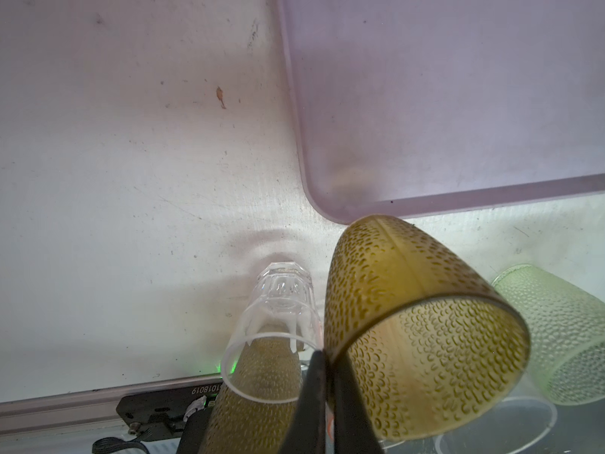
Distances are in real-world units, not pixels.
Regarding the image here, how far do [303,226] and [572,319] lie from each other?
19.2 centimetres

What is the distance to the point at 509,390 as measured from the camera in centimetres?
8.9

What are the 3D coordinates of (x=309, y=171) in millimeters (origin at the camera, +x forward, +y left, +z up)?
(168, -5, 34)

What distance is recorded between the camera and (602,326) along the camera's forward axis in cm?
14.3

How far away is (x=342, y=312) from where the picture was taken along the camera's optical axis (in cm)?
8.5

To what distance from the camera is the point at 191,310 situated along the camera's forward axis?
0.760 feet

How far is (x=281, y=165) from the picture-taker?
16.9cm

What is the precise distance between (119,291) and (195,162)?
0.129 m

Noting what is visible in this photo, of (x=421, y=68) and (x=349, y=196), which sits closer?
(x=421, y=68)

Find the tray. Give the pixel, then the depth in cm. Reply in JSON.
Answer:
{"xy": [433, 98], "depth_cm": 14.5}

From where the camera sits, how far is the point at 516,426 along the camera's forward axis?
0.557 feet

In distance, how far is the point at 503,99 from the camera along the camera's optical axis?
143 mm

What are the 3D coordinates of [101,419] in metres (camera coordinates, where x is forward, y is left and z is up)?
(0.299, 0.214, -0.194)

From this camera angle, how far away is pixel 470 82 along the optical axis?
140 mm

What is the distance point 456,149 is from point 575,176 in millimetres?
97

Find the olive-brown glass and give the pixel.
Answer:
(414, 334)

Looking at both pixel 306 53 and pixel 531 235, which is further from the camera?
pixel 531 235

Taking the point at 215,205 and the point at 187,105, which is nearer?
the point at 187,105

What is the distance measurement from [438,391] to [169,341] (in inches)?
9.21
